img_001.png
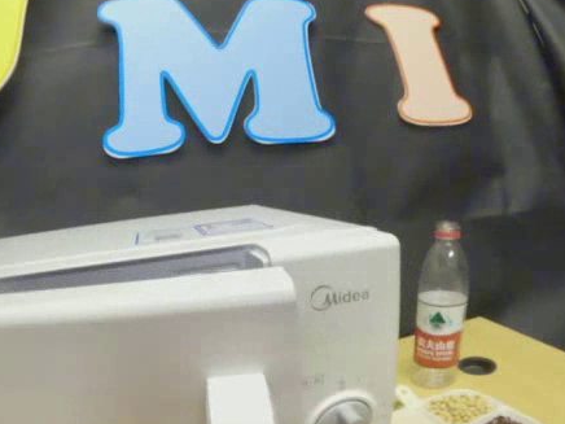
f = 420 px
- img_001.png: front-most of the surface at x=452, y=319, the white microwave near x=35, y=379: The white microwave near x=35, y=379
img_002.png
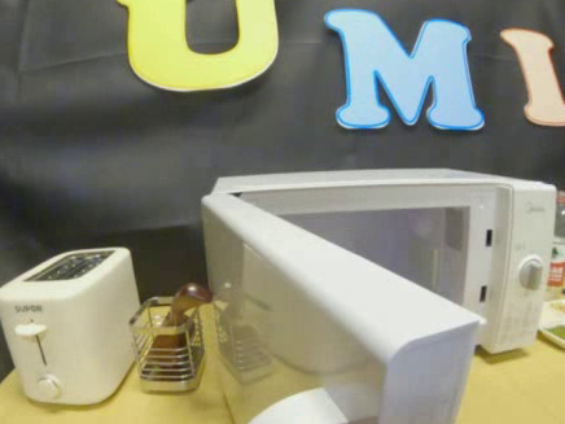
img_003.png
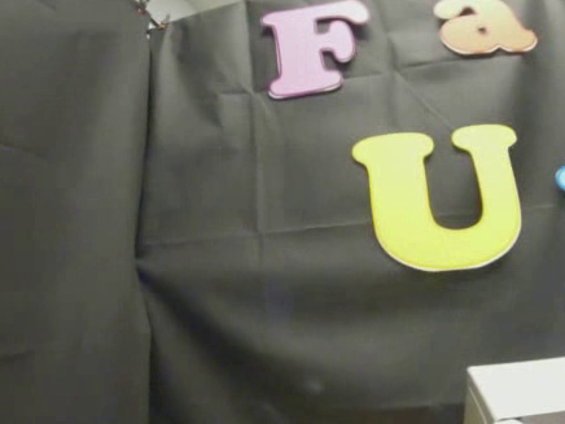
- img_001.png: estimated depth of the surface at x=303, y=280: 19.9 cm
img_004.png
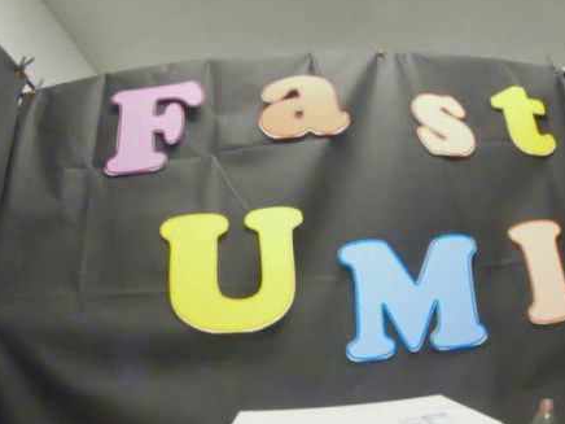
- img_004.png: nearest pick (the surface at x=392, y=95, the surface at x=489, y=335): The surface at x=489, y=335
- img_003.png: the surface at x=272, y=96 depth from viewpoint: 99.4 cm
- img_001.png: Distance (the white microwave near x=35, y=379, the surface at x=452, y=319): 44.9 cm
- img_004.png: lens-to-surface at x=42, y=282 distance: 90.4 cm
